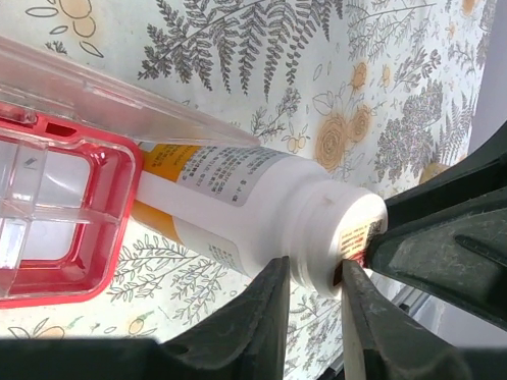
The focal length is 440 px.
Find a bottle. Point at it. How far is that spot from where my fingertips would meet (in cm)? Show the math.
Where the fingertips would meet: pixel (312, 267), depth: about 14.9 cm
Bottle: pixel (249, 205), depth: about 14.5 cm
Forward = object depth - fingertip depth = 14.5 - 14.9 = -0.4 cm
Right of the fingertips: about -2.1 cm
Down from the fingertips: about -2.1 cm
Distance = sqrt(forward^2 + right^2 + down^2) = sqrt((-0.4)^2 + (-2.1)^2 + (-2.1)^2) = 3.0 cm
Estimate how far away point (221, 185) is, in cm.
15.2
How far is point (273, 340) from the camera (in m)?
0.112
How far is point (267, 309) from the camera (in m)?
0.101
